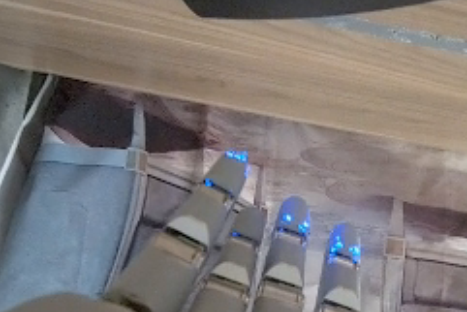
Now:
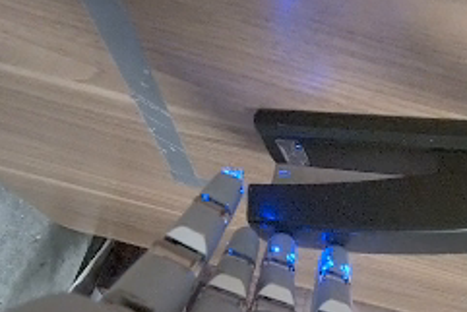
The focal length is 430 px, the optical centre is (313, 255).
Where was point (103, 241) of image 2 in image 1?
[44, 77]
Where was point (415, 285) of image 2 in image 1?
[371, 96]
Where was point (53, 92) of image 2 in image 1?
out of view
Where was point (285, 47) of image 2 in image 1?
out of view
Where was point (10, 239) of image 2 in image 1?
out of view
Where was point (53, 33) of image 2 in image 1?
out of view
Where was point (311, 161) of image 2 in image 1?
out of view
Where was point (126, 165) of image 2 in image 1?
out of view
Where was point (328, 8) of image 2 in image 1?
out of view
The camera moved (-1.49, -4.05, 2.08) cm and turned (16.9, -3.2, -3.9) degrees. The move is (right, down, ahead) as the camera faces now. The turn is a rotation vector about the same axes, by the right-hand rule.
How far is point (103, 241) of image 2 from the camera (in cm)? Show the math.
In image 1: (44, 77)
Lens distortion: small, but non-square pixels can throw off triangulation
Depth by eye ≈ 56.4 cm
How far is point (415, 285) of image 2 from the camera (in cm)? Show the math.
In image 1: (371, 96)
Lens distortion: small, but non-square pixels can throw off triangulation
Depth by eye ≈ 44.2 cm
